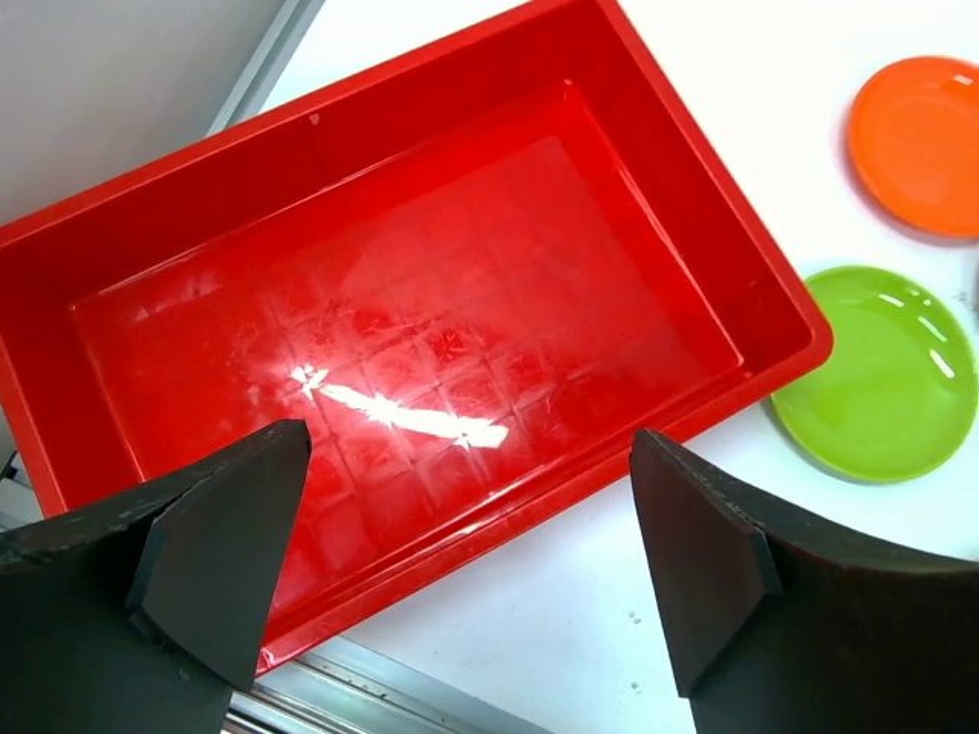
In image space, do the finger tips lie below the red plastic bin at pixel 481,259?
Yes.
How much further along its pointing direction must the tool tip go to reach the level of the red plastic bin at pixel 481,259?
24.8 cm.
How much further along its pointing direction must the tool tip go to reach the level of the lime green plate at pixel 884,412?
16.1 cm.
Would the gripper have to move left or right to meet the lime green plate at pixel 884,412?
Right.
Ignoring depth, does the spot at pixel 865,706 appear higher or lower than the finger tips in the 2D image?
Lower.
